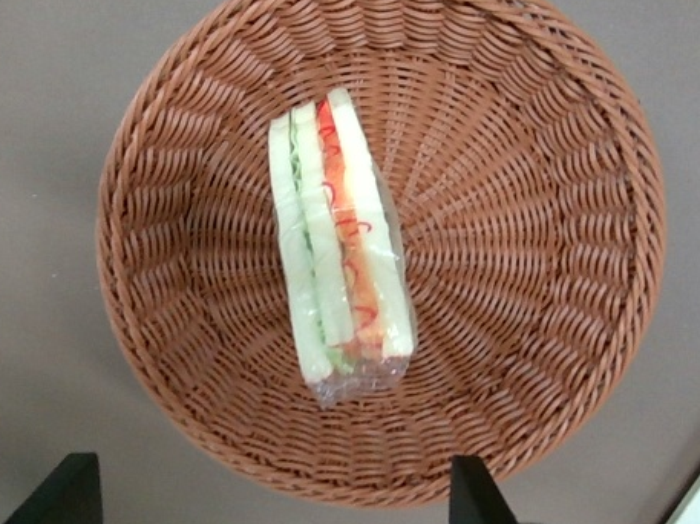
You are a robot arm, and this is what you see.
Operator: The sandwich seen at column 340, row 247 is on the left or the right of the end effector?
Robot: right
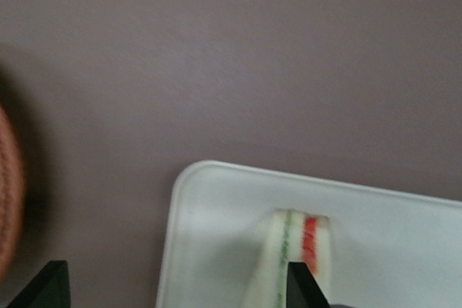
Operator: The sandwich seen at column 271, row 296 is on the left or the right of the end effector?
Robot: right
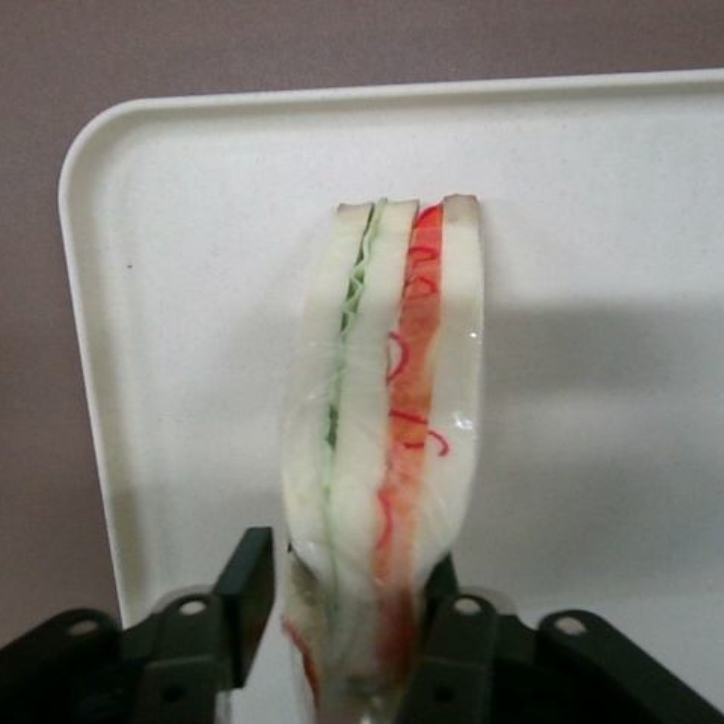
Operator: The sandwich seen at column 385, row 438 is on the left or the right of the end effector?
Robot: right
